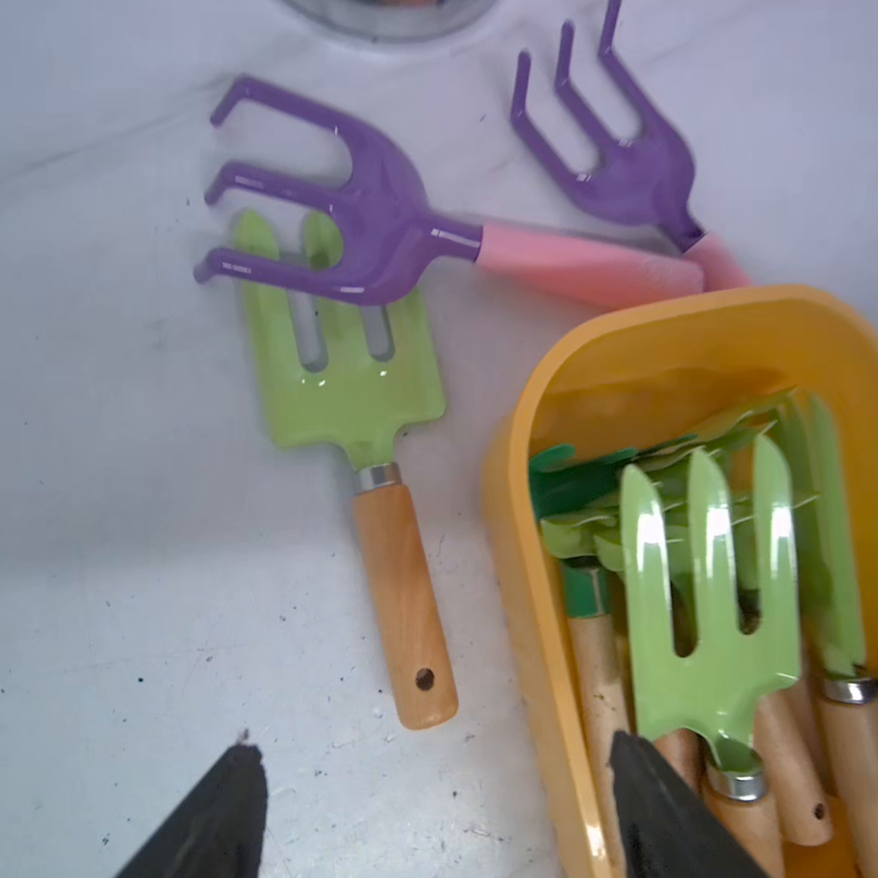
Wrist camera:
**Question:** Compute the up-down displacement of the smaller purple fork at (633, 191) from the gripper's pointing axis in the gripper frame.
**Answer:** up: 8.1 centimetres

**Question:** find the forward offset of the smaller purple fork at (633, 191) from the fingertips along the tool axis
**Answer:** about 20.7 centimetres

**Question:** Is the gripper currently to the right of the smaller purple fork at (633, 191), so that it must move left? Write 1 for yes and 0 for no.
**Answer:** 0

